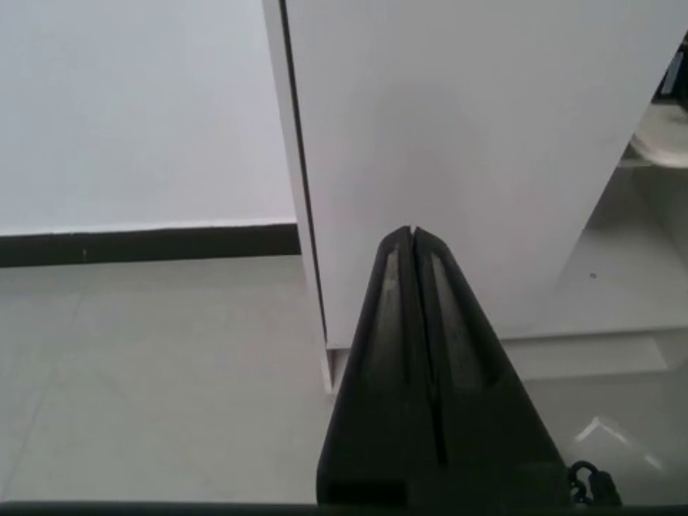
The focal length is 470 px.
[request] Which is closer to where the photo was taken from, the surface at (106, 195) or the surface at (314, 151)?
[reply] surface at (314, 151)
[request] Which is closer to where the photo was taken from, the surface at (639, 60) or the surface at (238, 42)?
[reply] surface at (639, 60)
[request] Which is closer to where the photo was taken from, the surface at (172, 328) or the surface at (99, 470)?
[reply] surface at (99, 470)
